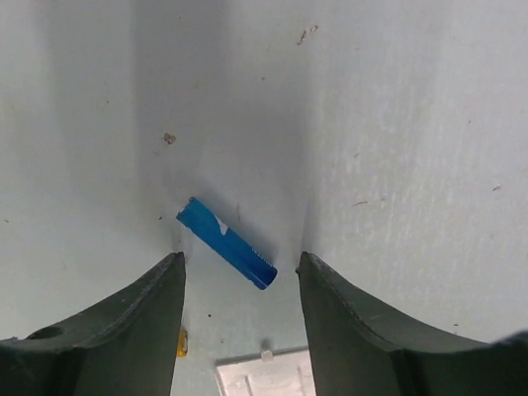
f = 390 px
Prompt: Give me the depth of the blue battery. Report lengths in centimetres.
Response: Close to 14.4 centimetres.

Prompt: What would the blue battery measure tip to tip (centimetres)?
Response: It comes to about 4.4 centimetres.

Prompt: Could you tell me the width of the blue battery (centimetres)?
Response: 1.0 centimetres wide.

